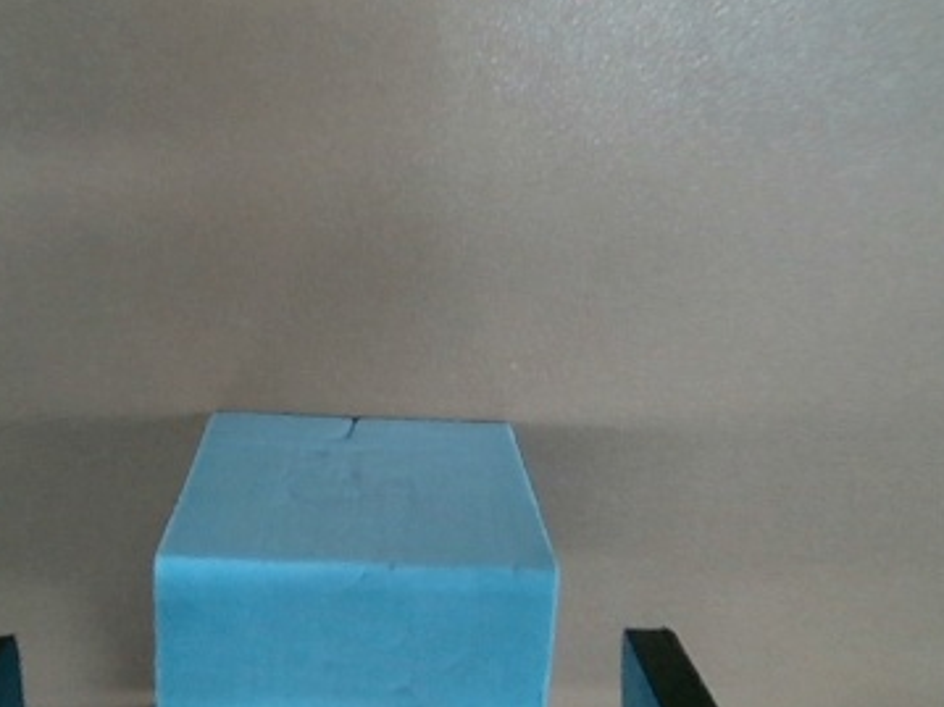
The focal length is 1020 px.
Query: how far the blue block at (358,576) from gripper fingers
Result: I estimate 2.1 cm.
